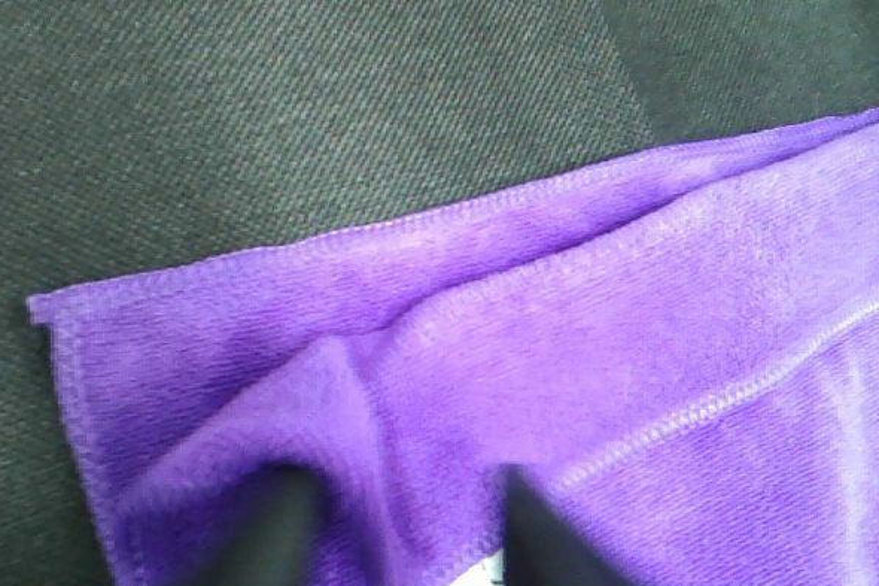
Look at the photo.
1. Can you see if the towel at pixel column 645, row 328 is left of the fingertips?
No.
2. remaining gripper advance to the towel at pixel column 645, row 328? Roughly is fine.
About 0.08 m.
